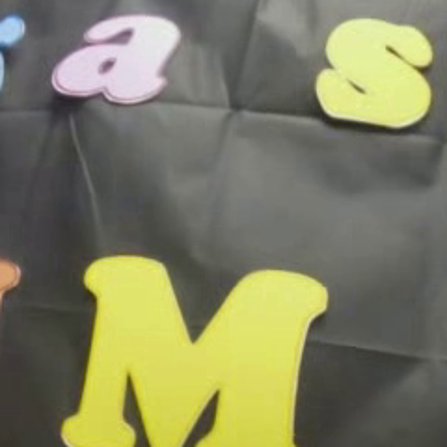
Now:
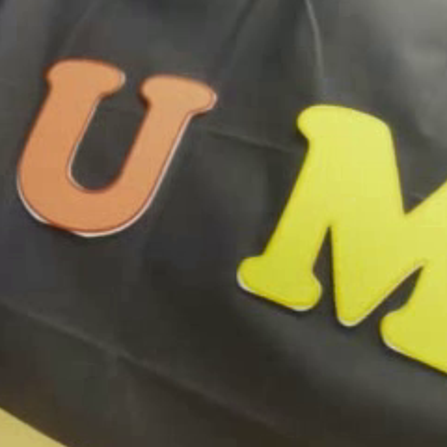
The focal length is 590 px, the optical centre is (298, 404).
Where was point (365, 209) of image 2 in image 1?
[156, 349]
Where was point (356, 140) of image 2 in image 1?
[136, 286]
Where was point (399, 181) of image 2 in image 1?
[181, 314]
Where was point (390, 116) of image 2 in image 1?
[163, 253]
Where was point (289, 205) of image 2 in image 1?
[91, 362]
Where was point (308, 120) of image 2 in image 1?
[93, 276]
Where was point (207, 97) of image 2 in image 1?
[12, 273]
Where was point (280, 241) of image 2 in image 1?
[90, 397]
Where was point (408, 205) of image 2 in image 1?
[193, 335]
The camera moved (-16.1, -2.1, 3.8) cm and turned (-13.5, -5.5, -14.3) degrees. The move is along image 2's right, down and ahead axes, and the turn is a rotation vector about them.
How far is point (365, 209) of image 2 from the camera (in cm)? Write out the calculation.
In image 1: (156, 349)
Lens distortion: too large to triangulate
Depth by eye ≈ 76.8 cm
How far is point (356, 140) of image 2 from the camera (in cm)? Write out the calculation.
In image 1: (136, 286)
Lens distortion: too large to triangulate
Depth by eye ≈ 75.1 cm
